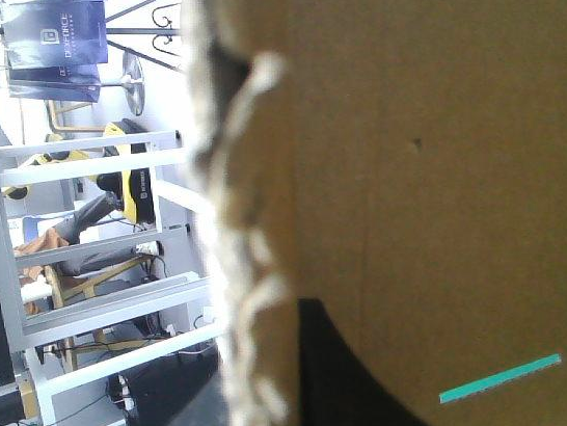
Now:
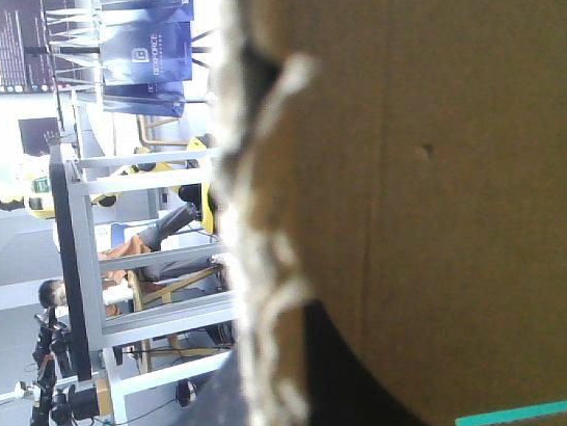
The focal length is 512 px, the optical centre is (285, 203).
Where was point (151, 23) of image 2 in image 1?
[60, 2]
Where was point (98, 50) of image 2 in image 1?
[1, 31]
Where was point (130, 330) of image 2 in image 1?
[53, 328]
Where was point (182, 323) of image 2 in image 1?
[108, 317]
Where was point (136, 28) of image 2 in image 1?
[44, 8]
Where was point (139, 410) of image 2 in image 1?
[68, 410]
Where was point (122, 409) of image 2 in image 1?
[49, 410]
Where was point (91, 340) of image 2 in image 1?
[12, 341]
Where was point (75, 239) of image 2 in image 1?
out of view
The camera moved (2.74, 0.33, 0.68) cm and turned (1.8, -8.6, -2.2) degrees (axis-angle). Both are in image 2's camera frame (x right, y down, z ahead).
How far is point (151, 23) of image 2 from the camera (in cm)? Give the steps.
In image 1: (60, 2)
Lens distortion: small
With the camera's turn undone = (60, 2) rotated by (-1.8, 8.6, 2.2) degrees = (156, 23)
Parallax in x = 156 - 151 = 5 px, too small to triangulate
Depth by eye ≈ 278.3 cm
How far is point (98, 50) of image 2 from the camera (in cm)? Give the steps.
In image 1: (1, 31)
Lens distortion: small
With the camera's turn undone = (1, 31) rotated by (-1.8, 8.6, 2.2) degrees = (102, 51)
Parallax in x = 102 - 98 = 4 px, too small to triangulate
Depth by eye ≈ 280.9 cm
